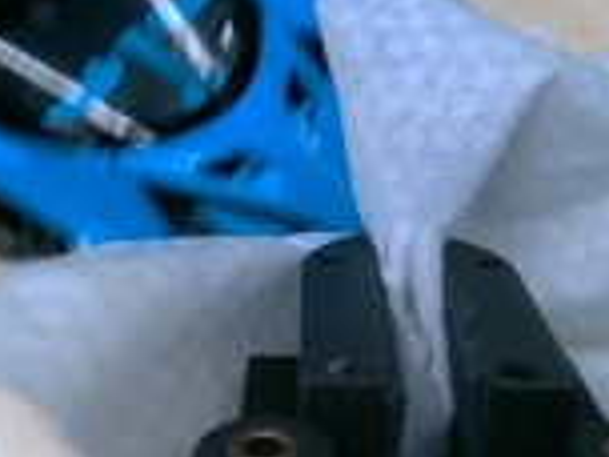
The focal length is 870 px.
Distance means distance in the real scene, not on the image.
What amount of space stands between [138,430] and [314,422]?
0.027 metres

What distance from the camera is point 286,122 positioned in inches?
4.30

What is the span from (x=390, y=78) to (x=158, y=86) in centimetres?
4.4

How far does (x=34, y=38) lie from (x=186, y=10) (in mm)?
24

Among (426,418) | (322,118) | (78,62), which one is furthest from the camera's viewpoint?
(78,62)

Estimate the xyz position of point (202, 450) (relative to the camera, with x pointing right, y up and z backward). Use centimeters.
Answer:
(-0.8, -1.7, -6.8)

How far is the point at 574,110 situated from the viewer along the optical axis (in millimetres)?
97

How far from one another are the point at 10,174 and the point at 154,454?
0.051 metres

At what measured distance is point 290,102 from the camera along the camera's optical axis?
0.372ft

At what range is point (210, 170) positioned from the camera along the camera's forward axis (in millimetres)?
116

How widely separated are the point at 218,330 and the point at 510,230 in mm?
37

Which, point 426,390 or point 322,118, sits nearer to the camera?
point 426,390

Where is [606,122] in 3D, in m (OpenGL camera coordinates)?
(0.034, 0.012, -0.098)

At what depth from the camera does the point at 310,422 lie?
7.2 centimetres

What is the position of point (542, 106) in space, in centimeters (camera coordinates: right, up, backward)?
(2.6, 1.4, -9.7)

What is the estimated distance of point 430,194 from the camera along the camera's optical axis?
0.097 metres

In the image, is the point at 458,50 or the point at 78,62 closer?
the point at 458,50

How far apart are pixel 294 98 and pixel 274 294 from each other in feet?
0.103

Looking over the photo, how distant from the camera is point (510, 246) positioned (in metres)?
0.103

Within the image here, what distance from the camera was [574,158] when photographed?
9.9 cm

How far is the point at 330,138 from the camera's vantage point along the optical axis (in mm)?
108

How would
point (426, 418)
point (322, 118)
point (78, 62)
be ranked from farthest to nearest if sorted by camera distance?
point (78, 62)
point (322, 118)
point (426, 418)

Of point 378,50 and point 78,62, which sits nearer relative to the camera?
point 378,50
